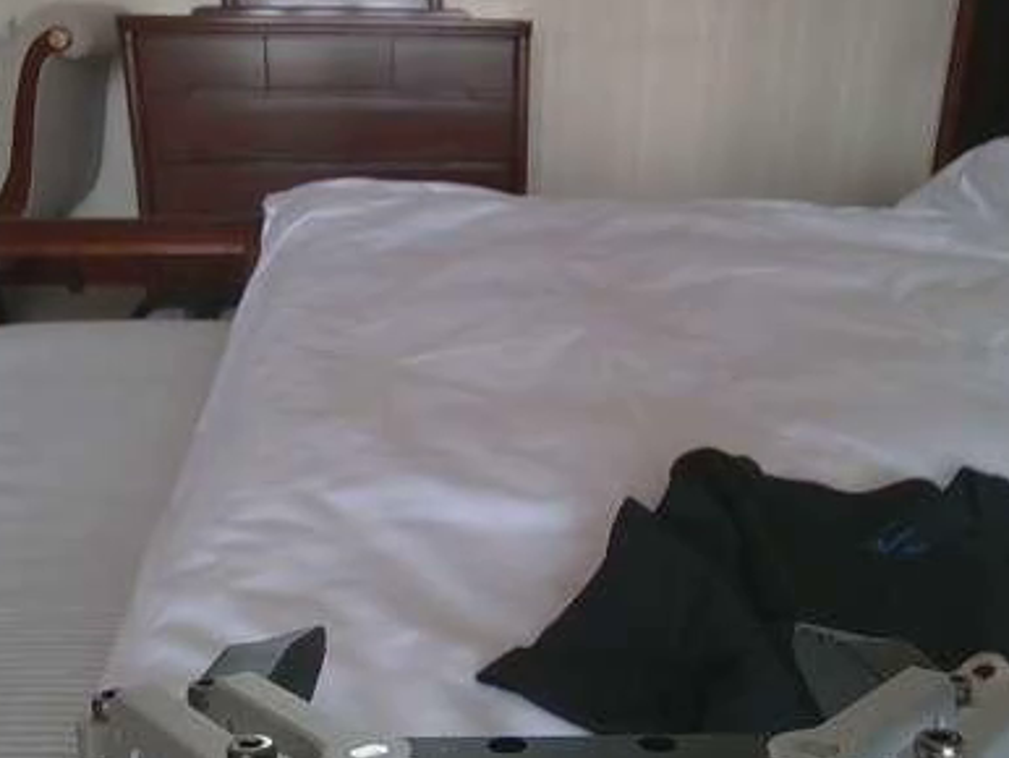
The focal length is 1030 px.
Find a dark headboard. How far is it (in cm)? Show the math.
Location: (249, 103)
Endpoints: (132, 115), (526, 115)
Size in pixels = 526 - 132 = 394 px
True size: about 113.1 cm
Distance from the camera = focal length * true size / size in pixels = 1030 * 113.1 / 394 = 295.7 cm
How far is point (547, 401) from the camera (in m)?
0.779
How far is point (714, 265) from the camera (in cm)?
118.6
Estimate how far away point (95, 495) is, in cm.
100.4
